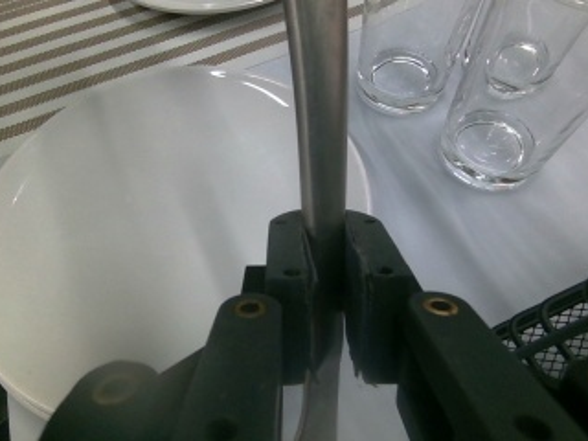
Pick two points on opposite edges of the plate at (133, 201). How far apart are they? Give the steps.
Physical span ~ 19.7 cm
Edges: (6, 387), (236, 73)
Span in the image = sqrt((236 - 6)**2 + (387 - 73)**2) = 389 px
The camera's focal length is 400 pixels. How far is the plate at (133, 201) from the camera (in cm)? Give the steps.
Depth = focal length * physical span / span in the image = 400 * 19.7 / 389 = 20.3 cm
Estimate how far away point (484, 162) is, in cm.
20.7
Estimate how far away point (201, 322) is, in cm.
18.4
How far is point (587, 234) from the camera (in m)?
0.21
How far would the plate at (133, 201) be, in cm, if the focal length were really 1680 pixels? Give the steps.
Depth = focal length * physical span / span in the image = 1680 * 19.7 / 389 = 85.1 cm
